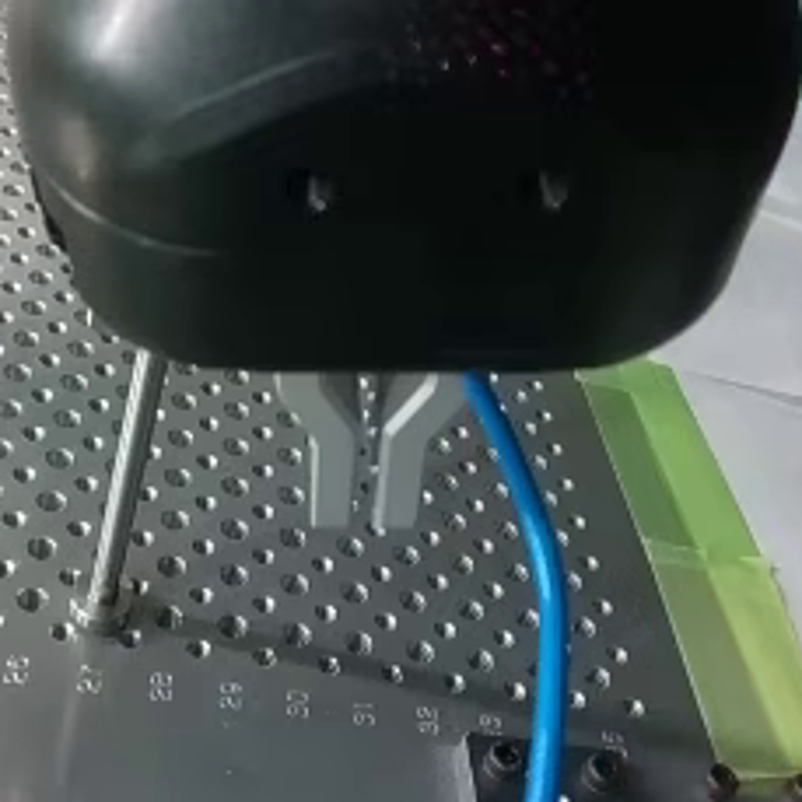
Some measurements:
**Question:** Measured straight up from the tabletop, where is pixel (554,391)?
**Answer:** 0.0 cm

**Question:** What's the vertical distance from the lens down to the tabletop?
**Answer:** 25.4 cm

